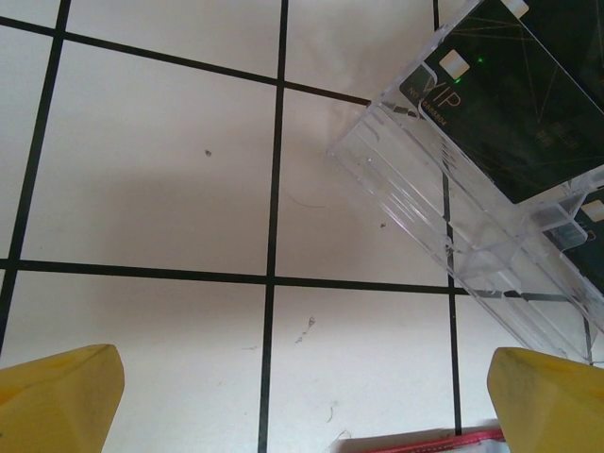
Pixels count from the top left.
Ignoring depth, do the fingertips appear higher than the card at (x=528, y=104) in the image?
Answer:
no
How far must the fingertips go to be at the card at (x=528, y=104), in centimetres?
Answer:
14.3 centimetres
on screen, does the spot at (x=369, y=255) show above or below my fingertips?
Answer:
above
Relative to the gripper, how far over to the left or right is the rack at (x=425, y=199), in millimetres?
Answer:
67 millimetres to the right
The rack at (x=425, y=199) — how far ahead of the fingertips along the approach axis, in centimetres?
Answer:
12.2 centimetres
